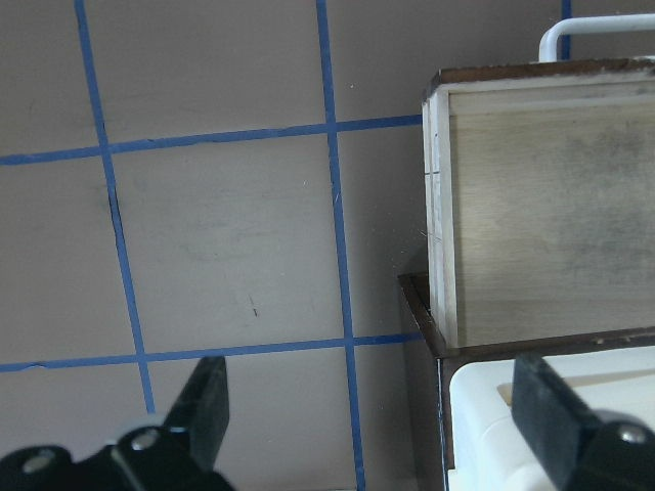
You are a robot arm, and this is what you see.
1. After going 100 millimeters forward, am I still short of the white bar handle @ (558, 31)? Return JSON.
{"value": true}
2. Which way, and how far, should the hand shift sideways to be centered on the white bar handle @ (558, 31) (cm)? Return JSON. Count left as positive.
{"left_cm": -14}
